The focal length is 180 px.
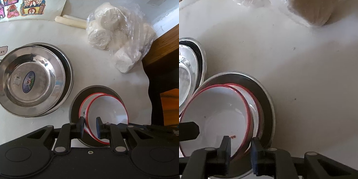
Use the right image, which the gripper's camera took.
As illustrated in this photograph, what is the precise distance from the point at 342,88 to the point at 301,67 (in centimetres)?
6.1

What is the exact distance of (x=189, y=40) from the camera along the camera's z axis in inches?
11.57

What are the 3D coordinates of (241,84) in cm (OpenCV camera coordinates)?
(-2.7, -0.5, 18.1)

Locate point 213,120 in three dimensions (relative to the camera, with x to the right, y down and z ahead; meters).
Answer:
(-0.055, 0.031, 0.175)

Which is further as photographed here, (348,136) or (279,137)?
(279,137)

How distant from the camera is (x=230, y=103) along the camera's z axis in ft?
0.567

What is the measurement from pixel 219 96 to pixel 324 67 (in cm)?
13.8

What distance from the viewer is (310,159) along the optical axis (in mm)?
84

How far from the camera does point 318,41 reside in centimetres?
24.2

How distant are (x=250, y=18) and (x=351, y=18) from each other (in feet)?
0.556

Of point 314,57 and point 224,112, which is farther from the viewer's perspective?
point 314,57

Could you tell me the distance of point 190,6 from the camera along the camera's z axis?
0.389 metres

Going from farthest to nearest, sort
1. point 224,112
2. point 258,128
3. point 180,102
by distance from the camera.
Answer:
point 180,102, point 224,112, point 258,128

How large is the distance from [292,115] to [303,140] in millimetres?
35

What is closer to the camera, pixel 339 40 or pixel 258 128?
pixel 258 128

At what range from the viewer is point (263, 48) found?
0.272 meters

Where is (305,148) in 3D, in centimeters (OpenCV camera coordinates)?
(4.5, 7.0, 20.6)

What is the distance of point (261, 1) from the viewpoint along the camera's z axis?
0.288m

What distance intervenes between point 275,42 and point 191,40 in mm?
148

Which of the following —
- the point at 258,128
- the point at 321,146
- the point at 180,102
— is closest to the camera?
the point at 258,128

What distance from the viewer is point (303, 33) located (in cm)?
25.4

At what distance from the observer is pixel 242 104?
0.162 meters

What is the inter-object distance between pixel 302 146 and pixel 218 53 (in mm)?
209
